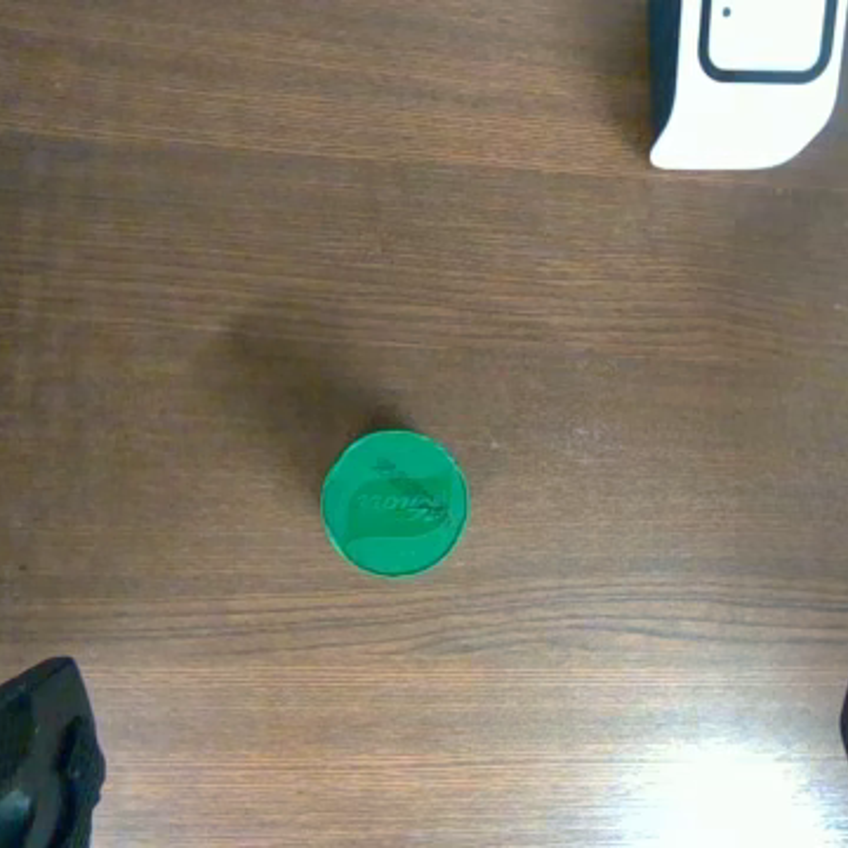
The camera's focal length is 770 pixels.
if the hand moves 0.39 meters straight ahead, does it still fall short of the green container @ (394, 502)
(yes/no)
no
Tell me the sideways offset of the green container relative to the end effector.
0.035 meters left
